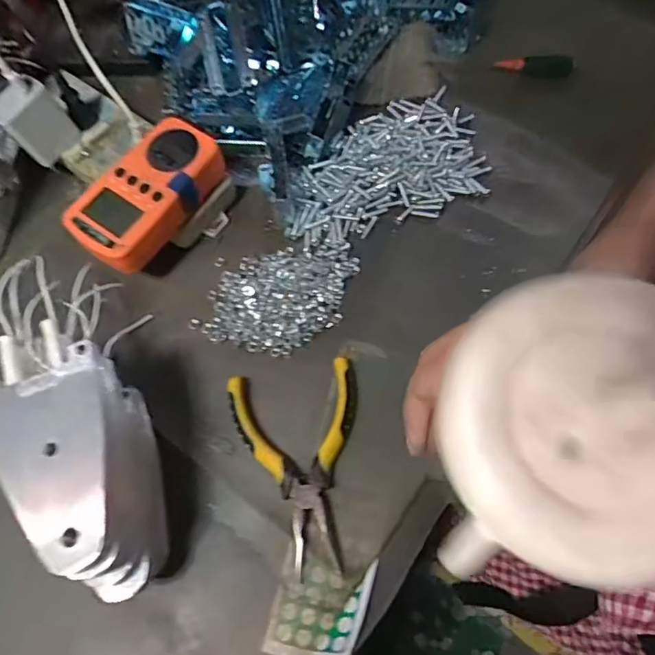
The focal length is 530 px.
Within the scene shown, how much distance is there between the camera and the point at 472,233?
0.455 m

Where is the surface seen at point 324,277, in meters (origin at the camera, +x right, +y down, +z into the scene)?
(-0.003, -0.042, 0.438)

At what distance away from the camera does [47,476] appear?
29.8cm

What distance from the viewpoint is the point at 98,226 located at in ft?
1.306

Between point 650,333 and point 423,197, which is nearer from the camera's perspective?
point 650,333

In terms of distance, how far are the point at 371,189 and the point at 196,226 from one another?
15.6 centimetres

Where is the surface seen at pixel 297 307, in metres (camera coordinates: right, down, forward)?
(-0.024, -0.016, 0.425)

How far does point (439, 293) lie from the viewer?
42.5cm

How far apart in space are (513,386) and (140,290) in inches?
14.71

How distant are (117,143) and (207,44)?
118mm

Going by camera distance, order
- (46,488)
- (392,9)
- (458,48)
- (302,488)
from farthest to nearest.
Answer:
(458,48) → (392,9) → (302,488) → (46,488)

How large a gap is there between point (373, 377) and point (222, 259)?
0.166 metres

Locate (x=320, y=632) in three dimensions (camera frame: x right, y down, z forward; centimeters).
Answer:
(-0.5, 20.2, 34.8)

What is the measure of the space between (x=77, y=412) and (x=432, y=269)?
0.283 meters

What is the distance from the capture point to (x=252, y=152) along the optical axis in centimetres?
49.6

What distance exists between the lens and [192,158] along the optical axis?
0.414 m

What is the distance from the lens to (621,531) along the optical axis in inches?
4.88

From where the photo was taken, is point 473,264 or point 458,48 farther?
point 458,48

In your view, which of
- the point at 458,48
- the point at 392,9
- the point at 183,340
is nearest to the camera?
the point at 183,340

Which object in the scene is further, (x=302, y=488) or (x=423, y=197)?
(x=423, y=197)

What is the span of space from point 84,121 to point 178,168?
0.135 metres

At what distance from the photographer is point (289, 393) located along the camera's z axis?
412 millimetres

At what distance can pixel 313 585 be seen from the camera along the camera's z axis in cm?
35.7
